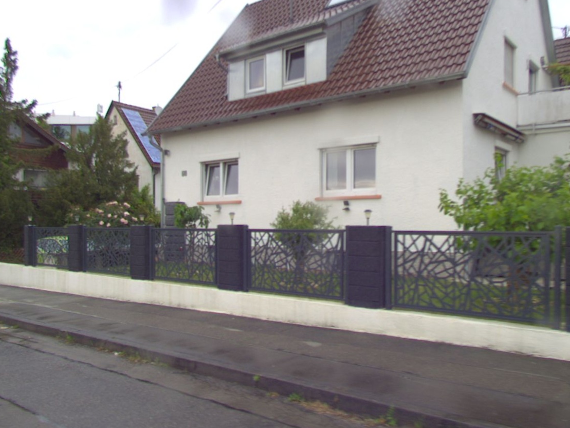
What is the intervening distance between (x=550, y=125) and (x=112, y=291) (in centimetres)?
1112

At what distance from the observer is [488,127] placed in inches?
436

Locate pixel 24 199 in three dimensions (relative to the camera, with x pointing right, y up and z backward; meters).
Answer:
(-13.36, 0.71, -26.48)

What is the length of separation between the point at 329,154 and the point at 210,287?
4.97 meters

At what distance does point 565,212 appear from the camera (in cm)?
627

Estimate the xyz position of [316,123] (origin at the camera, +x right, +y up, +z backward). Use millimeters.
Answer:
(780, 2183, -12756)

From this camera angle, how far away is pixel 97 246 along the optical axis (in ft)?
47.0

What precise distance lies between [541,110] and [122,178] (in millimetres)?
23601

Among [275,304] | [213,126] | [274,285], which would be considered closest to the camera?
[275,304]

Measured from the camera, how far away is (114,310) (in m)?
11.0

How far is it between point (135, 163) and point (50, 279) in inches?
1017

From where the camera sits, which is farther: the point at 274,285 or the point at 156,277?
the point at 156,277

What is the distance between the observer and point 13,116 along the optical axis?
27.6 m

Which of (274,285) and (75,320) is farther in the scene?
(75,320)

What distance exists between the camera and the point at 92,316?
11697 millimetres

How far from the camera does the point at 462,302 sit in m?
7.41

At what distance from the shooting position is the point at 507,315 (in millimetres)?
6392

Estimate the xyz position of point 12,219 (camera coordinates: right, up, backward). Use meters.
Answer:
(-13.45, -0.30, -25.45)

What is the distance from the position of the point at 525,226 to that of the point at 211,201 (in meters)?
10.2

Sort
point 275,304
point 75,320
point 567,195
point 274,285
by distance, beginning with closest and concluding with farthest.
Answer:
point 567,195 < point 275,304 < point 274,285 < point 75,320

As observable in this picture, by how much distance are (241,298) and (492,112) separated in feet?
23.8

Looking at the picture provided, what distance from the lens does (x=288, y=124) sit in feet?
43.6

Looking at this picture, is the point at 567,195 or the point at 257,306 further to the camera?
the point at 257,306
